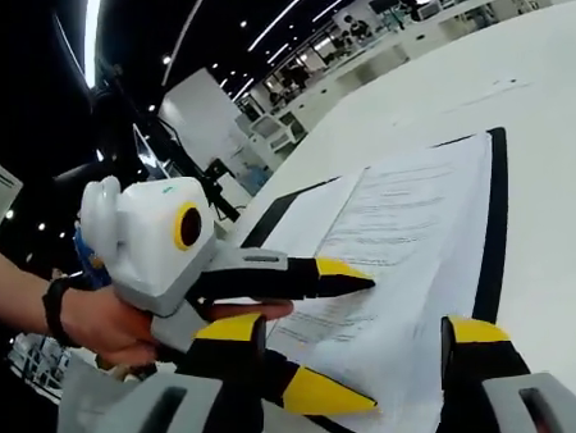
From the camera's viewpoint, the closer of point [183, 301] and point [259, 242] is point [183, 301].
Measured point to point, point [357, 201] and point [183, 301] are 9 in apart.
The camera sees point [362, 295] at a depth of 8 in.
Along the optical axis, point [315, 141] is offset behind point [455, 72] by 14 in.
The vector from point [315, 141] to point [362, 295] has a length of 25 in.
